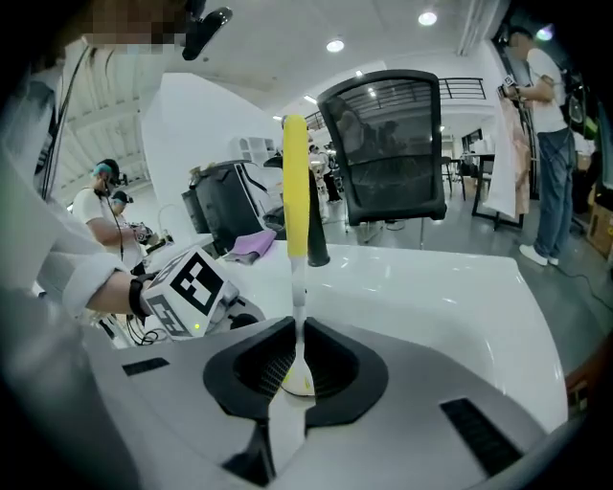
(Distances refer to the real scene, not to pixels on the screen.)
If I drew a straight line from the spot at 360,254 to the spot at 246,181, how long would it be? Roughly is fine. about 136 cm
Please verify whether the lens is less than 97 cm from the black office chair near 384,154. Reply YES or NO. YES
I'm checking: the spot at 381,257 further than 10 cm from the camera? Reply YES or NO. YES
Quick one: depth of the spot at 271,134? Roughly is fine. about 281 cm
